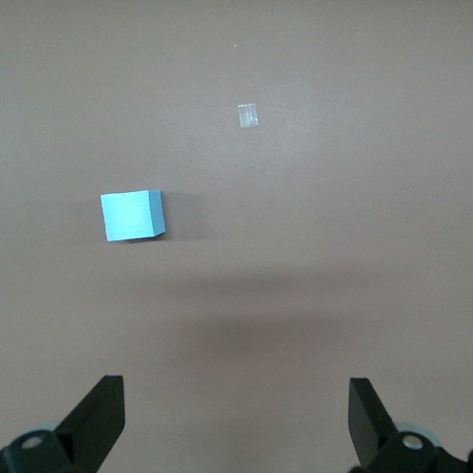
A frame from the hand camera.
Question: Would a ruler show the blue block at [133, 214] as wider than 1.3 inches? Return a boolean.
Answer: True

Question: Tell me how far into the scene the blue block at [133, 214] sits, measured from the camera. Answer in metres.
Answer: 0.481 metres.

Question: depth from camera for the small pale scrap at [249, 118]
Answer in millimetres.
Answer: 519 millimetres.

